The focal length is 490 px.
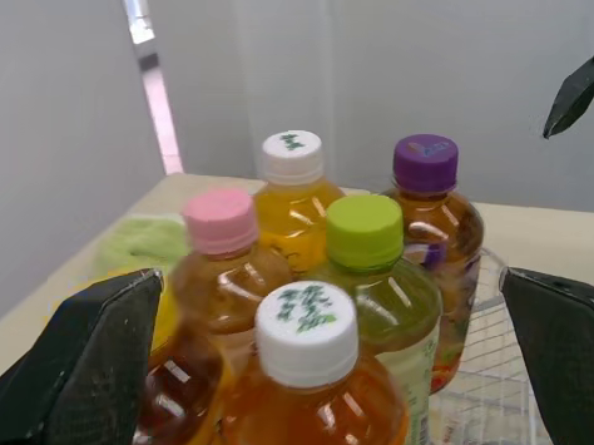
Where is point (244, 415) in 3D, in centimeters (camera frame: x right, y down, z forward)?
(-1.7, 6.3, 15.9)

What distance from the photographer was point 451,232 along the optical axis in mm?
253

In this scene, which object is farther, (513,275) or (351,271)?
(351,271)

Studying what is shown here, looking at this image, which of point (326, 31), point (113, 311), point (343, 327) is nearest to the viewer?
point (113, 311)

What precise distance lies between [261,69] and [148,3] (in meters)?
0.241

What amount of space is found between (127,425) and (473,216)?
225 mm

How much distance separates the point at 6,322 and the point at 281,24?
64.8cm

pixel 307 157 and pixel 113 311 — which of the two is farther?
pixel 307 157

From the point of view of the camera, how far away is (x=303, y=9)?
0.865m

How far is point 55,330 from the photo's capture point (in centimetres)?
6.9

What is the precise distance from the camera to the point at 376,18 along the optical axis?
89.7 centimetres

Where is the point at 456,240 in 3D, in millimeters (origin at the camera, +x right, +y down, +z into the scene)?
(82, 9, 254)

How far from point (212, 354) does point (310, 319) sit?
69 millimetres

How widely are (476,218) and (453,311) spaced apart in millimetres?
56

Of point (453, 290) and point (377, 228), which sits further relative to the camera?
point (453, 290)

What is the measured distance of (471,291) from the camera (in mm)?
283

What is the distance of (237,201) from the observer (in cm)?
22.1

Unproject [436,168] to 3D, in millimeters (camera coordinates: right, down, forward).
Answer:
(67, -26, 239)

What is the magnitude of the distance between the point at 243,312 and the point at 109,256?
1.601 feet

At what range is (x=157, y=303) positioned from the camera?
0.312ft

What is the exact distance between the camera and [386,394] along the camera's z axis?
0.164 m

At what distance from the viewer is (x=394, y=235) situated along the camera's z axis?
7.91 inches

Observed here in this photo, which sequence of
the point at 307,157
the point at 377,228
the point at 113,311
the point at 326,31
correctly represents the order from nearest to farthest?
the point at 113,311 < the point at 377,228 < the point at 307,157 < the point at 326,31
